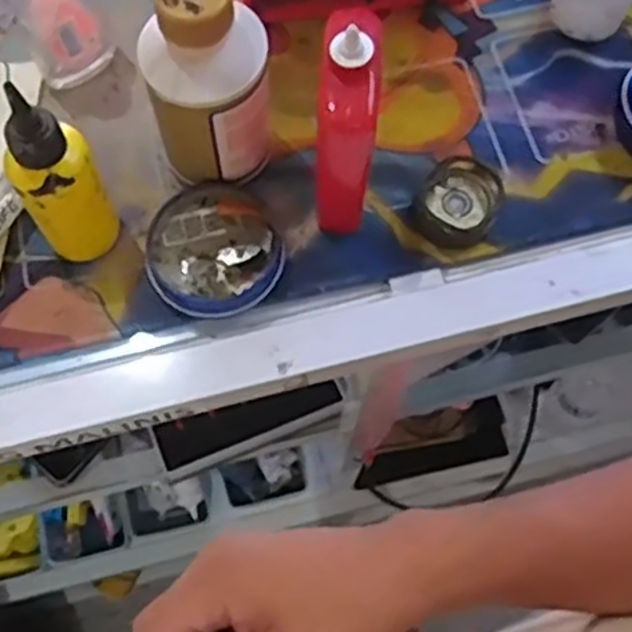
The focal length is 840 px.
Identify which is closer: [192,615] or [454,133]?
[192,615]

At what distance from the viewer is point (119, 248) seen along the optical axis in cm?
40.6

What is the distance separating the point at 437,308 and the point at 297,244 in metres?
0.073

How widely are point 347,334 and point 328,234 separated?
0.050 meters

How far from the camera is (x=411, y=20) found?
448mm

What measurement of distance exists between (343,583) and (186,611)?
2.76 inches

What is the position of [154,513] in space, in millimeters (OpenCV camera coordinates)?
(-205, 248, 1074)

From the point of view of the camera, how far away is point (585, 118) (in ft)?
1.426

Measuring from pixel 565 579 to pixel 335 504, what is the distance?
703mm

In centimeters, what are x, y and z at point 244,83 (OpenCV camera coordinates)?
(-2.9, -9.5, 33.7)

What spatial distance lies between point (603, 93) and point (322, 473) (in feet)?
2.419

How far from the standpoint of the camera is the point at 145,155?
0.426 meters

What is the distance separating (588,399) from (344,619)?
75.6 centimetres

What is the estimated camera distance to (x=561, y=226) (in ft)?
1.362

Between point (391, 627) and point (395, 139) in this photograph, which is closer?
point (391, 627)

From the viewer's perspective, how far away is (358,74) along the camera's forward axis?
32.1 cm

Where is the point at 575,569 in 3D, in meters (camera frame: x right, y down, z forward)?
(0.117, 0.114, 0.406)

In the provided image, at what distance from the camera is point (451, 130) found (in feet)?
1.416

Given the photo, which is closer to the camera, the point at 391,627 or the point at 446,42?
the point at 391,627

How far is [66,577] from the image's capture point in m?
1.066

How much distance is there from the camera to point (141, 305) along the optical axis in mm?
399
